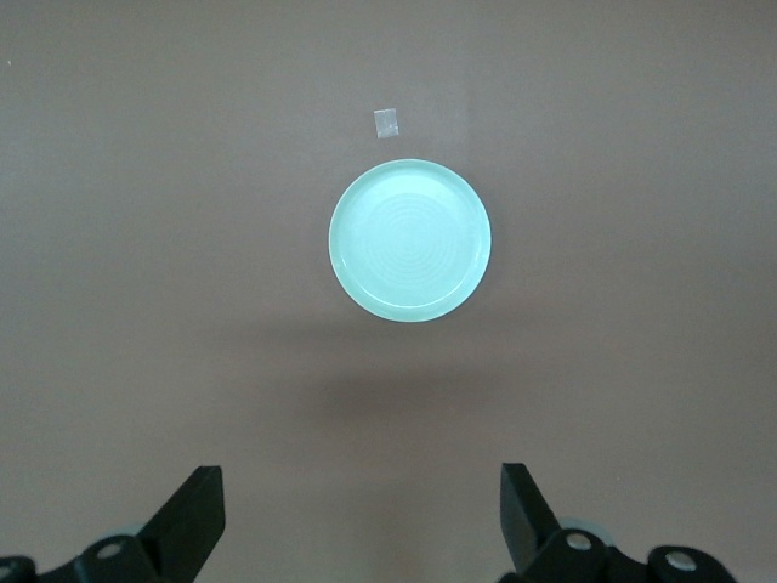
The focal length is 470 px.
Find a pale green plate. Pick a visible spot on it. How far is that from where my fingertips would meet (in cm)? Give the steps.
Where the fingertips would meet: pixel (362, 474), depth ≈ 16.4 cm
Pale green plate: pixel (408, 230), depth ≈ 54.4 cm
Ahead = object depth - fingertip depth = 54.4 - 16.4 = 38.0 cm
Right of the fingertips ≈ 2.9 cm
Down from the fingertips ≈ -13.9 cm
Straight-line distance = √(ahead² + right² + down²) = √(38.0² + 2.9² + (-13.9)²) = 40.6 cm
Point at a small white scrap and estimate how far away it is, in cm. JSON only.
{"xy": [386, 126], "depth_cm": 52.6}
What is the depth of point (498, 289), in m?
0.556
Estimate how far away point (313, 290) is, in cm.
56.0
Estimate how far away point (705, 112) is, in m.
0.518
